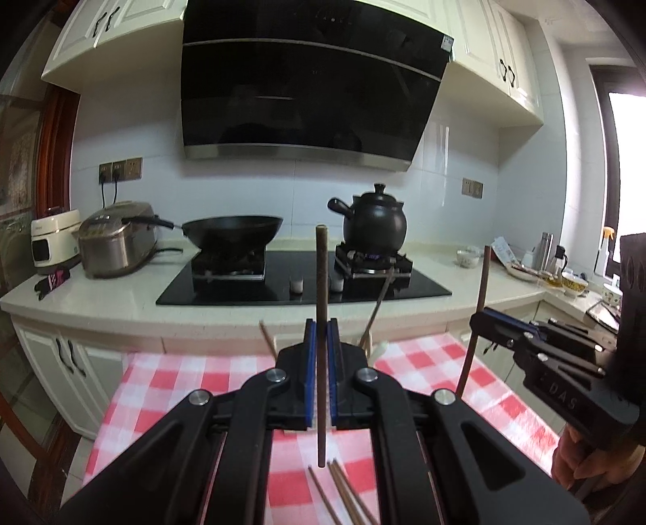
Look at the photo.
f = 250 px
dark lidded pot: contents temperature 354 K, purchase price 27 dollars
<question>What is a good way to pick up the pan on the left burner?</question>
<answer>Grip it by its long handle.</answer>
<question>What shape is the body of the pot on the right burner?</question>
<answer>Its body is rounded and bulging.</answer>
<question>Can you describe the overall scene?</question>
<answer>This is a kitchen with white cabinets, a pale counter and a black gas stove under a large dark range hood. A pan and a dark lidded pot sit on the burners, with other appliances and kitchen items along the counter. In the foreground, black gripper jaws hold a brown stick above a table with a pink and white checked cloth.</answer>
<question>Looking at this photo, what's the depth of the rice cooker seen at (117, 242)? I need it in cm.</question>
<answer>approx. 56.2 cm</answer>
<question>Report the depth value at the checked tablecloth seen at (162, 384). I need it in cm.</question>
<answer>approx. 37.5 cm</answer>
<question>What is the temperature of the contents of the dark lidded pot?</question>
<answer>354 K</answer>
